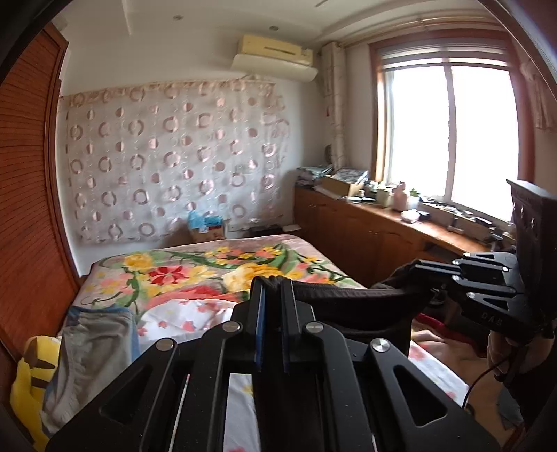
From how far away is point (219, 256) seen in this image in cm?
125.0

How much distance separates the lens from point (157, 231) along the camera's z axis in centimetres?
180.1

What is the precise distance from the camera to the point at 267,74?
167.8 cm

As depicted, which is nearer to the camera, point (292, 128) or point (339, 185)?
point (339, 185)

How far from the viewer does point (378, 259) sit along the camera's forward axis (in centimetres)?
144.7

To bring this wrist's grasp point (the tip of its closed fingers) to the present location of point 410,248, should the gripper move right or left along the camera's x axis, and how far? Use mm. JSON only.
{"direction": "right", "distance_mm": 884}

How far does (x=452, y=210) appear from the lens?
3.745 feet

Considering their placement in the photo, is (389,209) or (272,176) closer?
(389,209)

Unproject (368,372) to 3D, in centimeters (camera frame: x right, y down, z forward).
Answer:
(3.5, 5.0, 6.1)

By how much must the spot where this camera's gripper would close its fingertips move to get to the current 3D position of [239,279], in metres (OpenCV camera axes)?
(-0.168, 0.188, 0.921)

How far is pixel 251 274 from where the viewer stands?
3.587 ft

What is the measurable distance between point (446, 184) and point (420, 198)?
0.27m

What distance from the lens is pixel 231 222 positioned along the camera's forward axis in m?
2.08

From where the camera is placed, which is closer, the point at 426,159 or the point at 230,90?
the point at 426,159

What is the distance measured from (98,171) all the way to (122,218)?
0.50 metres

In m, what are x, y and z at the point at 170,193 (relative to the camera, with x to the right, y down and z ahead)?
(-0.921, -0.365, 1.750)

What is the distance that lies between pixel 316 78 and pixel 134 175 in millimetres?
2103

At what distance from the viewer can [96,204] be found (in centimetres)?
144.3

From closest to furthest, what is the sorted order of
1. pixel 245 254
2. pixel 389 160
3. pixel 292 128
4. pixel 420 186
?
pixel 245 254
pixel 420 186
pixel 389 160
pixel 292 128

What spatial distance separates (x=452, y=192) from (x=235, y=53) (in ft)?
7.33

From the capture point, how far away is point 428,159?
133.9cm

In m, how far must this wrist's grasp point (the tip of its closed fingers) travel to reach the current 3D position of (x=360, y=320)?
0.07

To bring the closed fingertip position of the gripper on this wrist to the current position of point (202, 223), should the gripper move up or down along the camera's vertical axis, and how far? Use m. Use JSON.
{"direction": "up", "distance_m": 0.133}

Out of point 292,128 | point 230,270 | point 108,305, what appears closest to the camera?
point 108,305

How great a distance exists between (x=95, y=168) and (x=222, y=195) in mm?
1270

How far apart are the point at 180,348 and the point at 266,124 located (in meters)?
2.12

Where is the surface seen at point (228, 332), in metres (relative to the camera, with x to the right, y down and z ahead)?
(-0.017, 0.037, 0.074)
